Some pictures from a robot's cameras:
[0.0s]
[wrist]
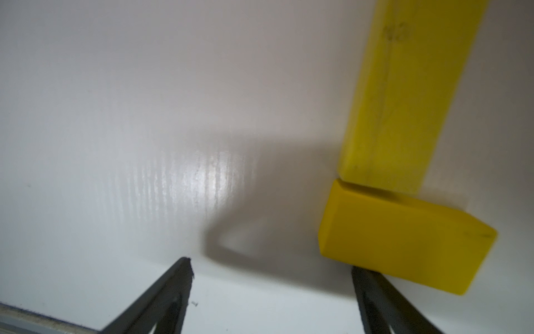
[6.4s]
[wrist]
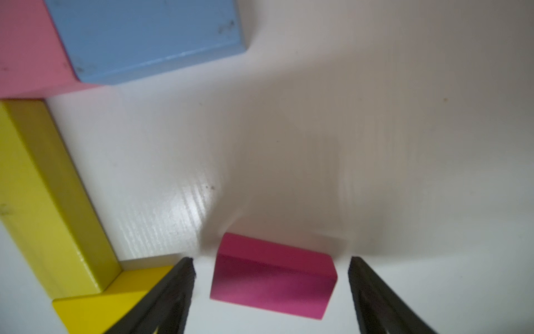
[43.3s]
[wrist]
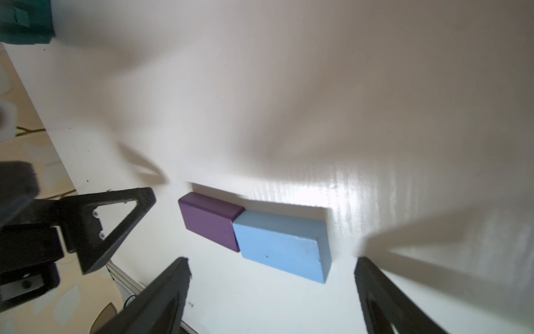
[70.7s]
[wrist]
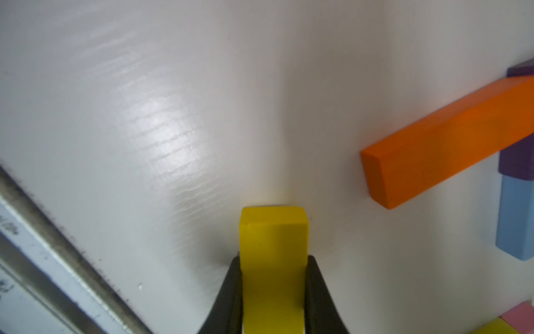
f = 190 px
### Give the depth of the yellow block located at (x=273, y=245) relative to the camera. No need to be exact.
8 cm

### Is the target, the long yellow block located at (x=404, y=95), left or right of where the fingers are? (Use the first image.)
Right

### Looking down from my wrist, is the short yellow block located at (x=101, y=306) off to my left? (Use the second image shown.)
Yes

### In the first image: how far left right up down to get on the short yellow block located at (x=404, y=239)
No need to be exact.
6 cm right, then 3 cm up

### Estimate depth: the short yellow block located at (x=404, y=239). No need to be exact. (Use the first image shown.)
8 cm

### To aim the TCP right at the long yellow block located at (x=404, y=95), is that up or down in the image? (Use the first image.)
Up

